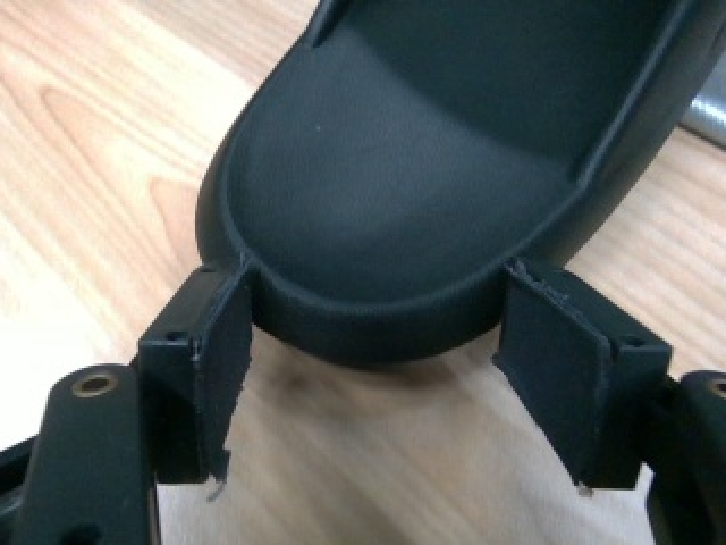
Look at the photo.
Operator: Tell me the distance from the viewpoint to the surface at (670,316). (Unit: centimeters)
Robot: 13 cm
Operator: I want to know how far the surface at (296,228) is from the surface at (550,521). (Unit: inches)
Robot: 3 in
